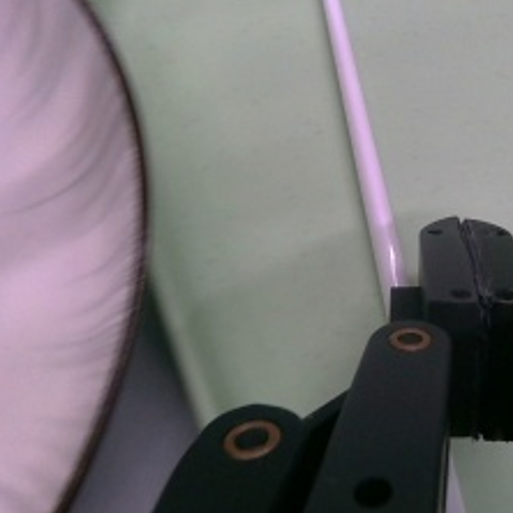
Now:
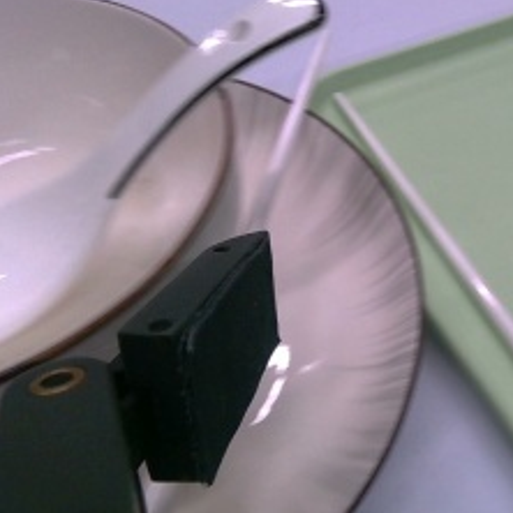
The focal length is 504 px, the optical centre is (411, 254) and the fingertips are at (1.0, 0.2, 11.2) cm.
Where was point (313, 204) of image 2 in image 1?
[34, 126]
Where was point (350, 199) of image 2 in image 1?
[86, 136]
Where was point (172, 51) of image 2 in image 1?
out of view
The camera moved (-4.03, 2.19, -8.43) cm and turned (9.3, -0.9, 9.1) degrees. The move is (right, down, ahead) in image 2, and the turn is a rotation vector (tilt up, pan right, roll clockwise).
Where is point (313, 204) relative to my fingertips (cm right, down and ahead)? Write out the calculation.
Match in image 1: (34, 126)
Lens distortion: small
With the camera's turn undone = (34, 126) rotated by (-9.3, 0.9, -9.1) degrees = (44, 269)
Disparity in x = 44 − 313 = -269 px
Pixels from centre = 44 − 411 = -367 px
Depth = (focal length × move right − pixels from centre × move ahead) ÷ disparity = (504 × (-4.03) − (-367) × (-8.43)) ÷ (-269) = (-2031.12 − 3093.81) ÷ (-269) = -5124.93 ÷ (-269) = 19.1 cm
Right of the camera = (x − centre x) × depth ÷ focal length = (313 − 411) × 19.1 ÷ 504 = -3.7 cm
Down from the camera = (y − centre y) × depth ÷ focal length = (204 − 254) × 19.1 ÷ 504 = -1.9 cm
Offset = (right, down, depth) − fingertips = (-3.7, -1.9, 19.1) − (1.0, 0.2, 11.2) = (-4.7, -2.1, 7.9) cm
Between the fingers? no
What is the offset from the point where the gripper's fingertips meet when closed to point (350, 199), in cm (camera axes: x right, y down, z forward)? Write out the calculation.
Match in image 1: (86, 136)
Lens distortion: small
With the camera's turn undone = (86, 136) rotated by (-9.3, 0.9, -9.1) degrees = (94, 271)
Disparity in x = 94 − 350 = -256 px
Pixels from centre = 94 − 411 = -317 px
Depth = (focal length × move right − pixels from centre × move ahead) ÷ disparity = (504 × (-4.03) − (-317) × (-8.43)) ÷ (-256) = (-2031.12 − 2672.31) ÷ (-256) = -4703.43 ÷ (-256) = 18.4 cm
Right of the camera = (x − centre x) × depth ÷ focal length = (350 − 411) × 18.4 ÷ 504 = -2.2 cm
Down from the camera = (y − centre y) × depth ÷ focal length = (199 − 254) × 18.4 ÷ 504 = -2.0 cm
Offset = (right, down, depth) − fingertips = (-2.2, -2.0, 18.4) − (1.0, 0.2, 11.2) = (-3.2, -2.2, 7.2) cm
Between the fingers? no
